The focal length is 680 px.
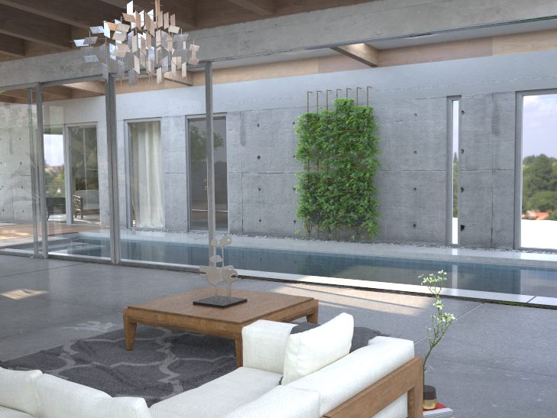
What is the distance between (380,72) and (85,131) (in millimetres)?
5129

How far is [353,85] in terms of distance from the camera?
12.1 m

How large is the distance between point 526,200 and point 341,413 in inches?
348

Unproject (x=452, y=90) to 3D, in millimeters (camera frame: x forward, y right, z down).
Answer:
(11164, 2840, -1930)

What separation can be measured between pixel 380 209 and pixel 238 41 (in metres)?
4.86

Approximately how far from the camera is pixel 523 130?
35.0 feet

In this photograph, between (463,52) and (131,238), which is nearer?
(131,238)

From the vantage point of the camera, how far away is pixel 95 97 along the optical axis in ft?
32.3

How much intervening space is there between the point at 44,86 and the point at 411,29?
604cm

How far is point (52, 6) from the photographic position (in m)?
8.08

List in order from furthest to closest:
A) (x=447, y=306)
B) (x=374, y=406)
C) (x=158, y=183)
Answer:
(x=158, y=183)
(x=447, y=306)
(x=374, y=406)

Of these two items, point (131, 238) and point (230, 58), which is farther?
point (131, 238)

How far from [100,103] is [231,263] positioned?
3030 mm

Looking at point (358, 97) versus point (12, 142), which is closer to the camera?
point (12, 142)

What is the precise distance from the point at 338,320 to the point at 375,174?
29.4ft

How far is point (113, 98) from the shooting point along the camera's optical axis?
962cm

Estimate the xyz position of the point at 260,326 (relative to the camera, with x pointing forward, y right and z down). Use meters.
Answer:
(3.75, -0.10, 0.65)

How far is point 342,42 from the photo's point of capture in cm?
749

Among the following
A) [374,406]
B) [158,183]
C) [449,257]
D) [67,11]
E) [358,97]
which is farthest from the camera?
[358,97]

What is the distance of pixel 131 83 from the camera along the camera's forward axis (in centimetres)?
436

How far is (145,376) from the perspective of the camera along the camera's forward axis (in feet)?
14.7

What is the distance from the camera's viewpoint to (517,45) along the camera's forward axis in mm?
10669

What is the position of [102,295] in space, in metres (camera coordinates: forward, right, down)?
(7.43, -1.94, 0.95)
